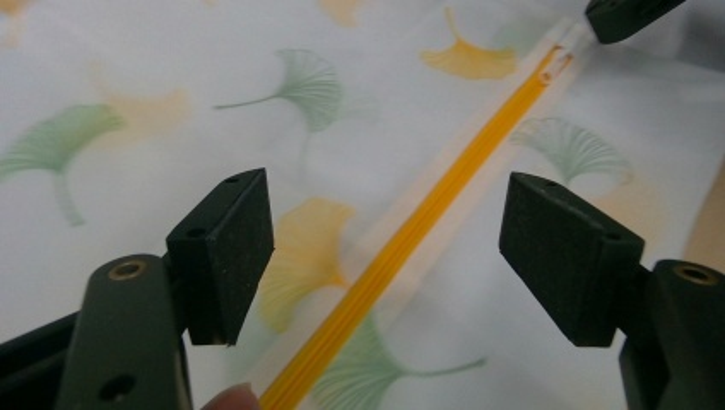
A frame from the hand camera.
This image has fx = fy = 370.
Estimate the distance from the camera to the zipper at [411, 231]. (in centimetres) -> ~15.6 cm.
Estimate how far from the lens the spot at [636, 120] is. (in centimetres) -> ~19.4 cm.
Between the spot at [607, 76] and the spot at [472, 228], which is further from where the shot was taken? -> The spot at [607, 76].
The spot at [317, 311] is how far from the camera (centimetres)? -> ~13.9 cm.
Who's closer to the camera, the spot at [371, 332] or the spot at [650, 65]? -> The spot at [371, 332].
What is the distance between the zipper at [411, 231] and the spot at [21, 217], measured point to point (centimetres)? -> ~15.7 cm.
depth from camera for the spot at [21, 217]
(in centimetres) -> ~14.7 cm.
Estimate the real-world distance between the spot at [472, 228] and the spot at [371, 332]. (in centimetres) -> ~6.1 cm.
